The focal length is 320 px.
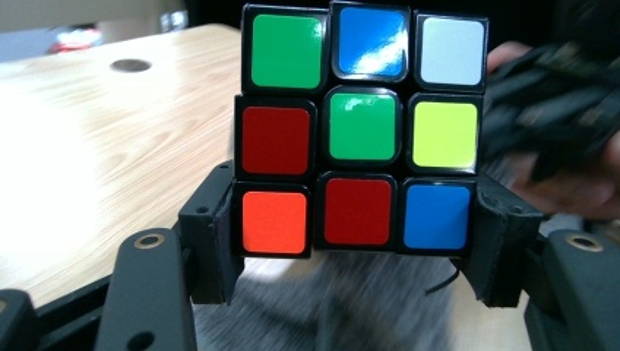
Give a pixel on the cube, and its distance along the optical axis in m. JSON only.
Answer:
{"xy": [358, 127], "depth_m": 0.080}

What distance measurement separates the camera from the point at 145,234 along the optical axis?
0.074 metres

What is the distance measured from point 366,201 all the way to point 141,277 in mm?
53

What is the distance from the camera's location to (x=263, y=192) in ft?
0.270

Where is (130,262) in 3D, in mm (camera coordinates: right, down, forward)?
(-37, 18, 65)

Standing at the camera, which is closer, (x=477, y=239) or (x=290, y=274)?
(x=477, y=239)

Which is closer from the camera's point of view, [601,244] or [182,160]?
[601,244]

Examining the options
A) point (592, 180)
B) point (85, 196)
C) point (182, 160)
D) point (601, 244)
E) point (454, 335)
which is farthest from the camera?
point (182, 160)

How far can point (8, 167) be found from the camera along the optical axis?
24.9 centimetres

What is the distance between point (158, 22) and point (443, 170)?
2.042 meters

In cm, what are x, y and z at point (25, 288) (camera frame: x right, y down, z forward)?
(-16.2, 6.4, 18.0)

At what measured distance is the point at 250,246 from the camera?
85 millimetres

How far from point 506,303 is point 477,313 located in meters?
0.165

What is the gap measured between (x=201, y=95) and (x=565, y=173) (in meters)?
0.365

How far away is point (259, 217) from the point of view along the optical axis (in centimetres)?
8.3

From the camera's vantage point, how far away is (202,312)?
0.185 m

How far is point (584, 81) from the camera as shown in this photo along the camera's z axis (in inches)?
6.23

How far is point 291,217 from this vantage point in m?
0.083
